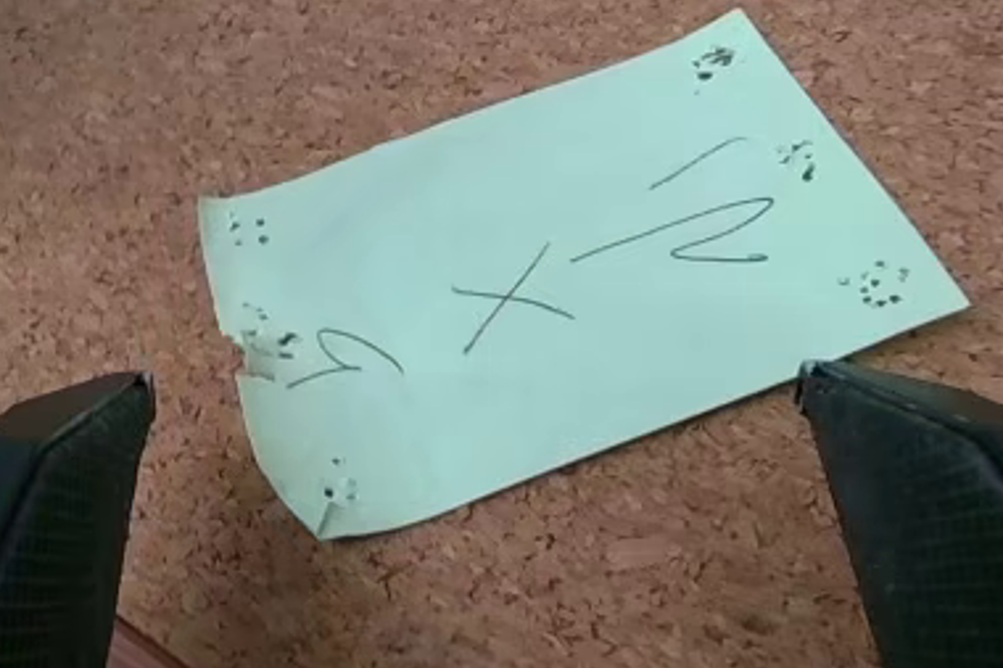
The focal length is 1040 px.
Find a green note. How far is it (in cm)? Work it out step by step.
Pixel: (558, 294)
Edges: (237, 387), (865, 166)
Apparent size = sqrt((865 - 237)^2 + (387 - 166)^2) = 666 px
Real size ≈ 7.7 cm
Depth = focal length * real size / apparent size = 1040 * 7.7 / 666 = 12.0 cm
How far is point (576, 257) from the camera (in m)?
0.121
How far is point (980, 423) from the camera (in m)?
0.076
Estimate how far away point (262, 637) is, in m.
0.106
